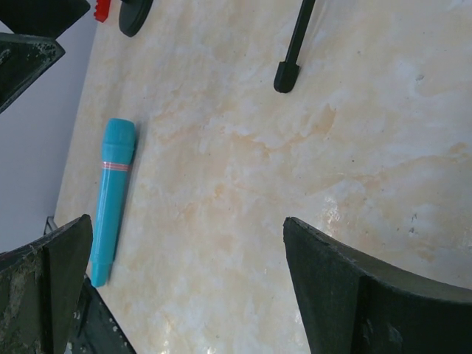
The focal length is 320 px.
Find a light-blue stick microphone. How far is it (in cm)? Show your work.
Pixel: (119, 139)
Edges: (95, 286), (122, 119)
Apparent span = sqrt((122 - 95)**2 + (286 - 119)**2) = 169 px
Real span ~ 23.3 cm
Distance from the camera = focal length * real span / apparent span = 320 * 23.3 / 169 = 44.1 cm
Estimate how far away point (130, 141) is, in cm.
44.0
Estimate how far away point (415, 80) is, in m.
0.173
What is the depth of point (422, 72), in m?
0.171
